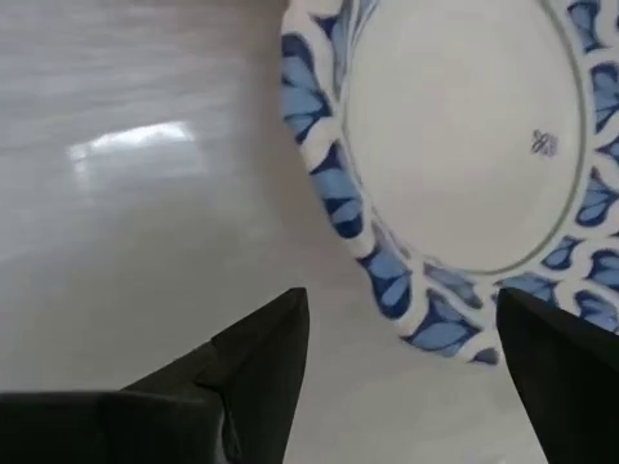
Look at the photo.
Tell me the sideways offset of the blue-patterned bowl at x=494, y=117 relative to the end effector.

Right: 5.2 cm.

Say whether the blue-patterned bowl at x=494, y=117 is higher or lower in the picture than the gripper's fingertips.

Higher.

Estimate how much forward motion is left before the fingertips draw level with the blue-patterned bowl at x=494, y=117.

11.2 cm.

